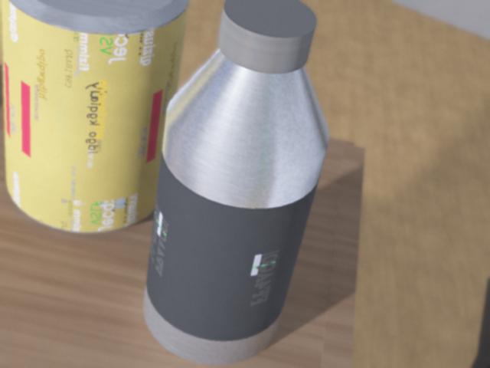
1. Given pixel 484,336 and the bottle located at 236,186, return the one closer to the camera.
the bottle located at 236,186
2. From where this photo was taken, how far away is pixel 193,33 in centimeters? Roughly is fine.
282 centimetres
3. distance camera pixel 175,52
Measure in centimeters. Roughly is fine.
34 centimetres
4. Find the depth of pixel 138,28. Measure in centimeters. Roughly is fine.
31 centimetres
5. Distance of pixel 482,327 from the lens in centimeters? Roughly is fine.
96 centimetres
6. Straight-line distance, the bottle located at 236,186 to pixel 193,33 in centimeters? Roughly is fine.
261 centimetres
